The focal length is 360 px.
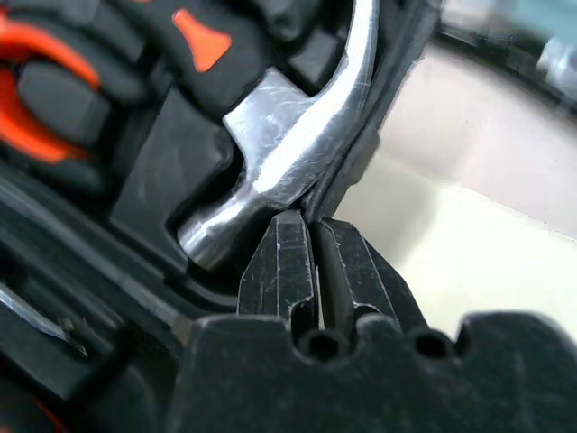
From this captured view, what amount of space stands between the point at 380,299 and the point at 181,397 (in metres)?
0.04

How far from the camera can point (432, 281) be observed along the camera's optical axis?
0.537ft

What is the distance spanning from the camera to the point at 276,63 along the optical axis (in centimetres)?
12.0

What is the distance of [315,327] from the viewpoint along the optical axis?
0.07 m

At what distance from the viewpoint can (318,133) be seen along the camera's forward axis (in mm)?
110

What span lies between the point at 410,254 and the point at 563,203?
105 mm

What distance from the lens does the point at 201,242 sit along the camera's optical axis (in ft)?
0.39

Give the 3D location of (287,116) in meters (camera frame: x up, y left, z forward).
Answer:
(0.033, 0.000, 0.115)

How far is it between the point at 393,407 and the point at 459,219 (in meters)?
0.16

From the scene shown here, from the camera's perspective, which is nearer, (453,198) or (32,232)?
(32,232)

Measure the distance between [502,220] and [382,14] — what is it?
135 millimetres

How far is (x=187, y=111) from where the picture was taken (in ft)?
0.41

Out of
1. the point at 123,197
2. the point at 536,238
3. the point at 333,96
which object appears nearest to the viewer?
the point at 333,96

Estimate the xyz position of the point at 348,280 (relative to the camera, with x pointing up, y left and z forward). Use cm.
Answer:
(-1.2, -1.2, 7.1)

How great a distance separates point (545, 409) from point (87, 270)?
131 millimetres

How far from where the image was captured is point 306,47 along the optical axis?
118mm

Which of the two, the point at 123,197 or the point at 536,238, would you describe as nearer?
the point at 123,197

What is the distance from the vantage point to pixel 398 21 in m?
0.10

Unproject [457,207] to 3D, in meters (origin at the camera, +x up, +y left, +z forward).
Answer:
(0.006, -0.092, 0.192)

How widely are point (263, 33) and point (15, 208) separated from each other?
111mm

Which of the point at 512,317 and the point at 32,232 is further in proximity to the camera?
the point at 32,232

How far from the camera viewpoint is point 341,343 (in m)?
0.06

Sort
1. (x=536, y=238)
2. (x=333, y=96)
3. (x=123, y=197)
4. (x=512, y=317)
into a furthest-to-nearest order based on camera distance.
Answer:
(x=536, y=238) > (x=123, y=197) > (x=333, y=96) > (x=512, y=317)
